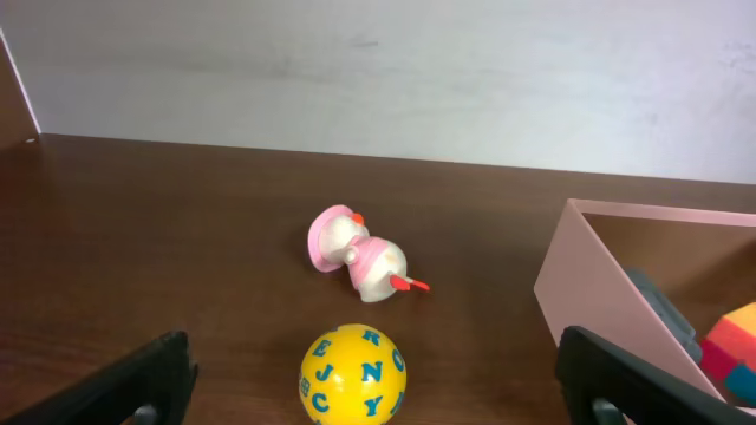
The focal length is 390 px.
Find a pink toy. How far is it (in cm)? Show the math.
Pixel: (343, 243)
Endpoints: (314, 220), (395, 290)
Apparent size = √((395 - 314)² + (290 - 220)²) = 107 px
Real size ≈ 10.0 cm
Distance from the camera = focal length · real size / apparent size = 390 · 10.0 / 107 = 36.4 cm
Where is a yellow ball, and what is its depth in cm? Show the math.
Pixel: (352, 373)
Endpoints: (300, 374), (405, 374)
Apparent size = 405 - 300 = 105 px
Real size ≈ 6.5 cm
Distance from the camera = focal length · real size / apparent size = 390 · 6.5 / 105 = 24.1 cm
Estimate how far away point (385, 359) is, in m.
0.23
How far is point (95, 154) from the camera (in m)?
0.56
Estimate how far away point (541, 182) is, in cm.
58.3
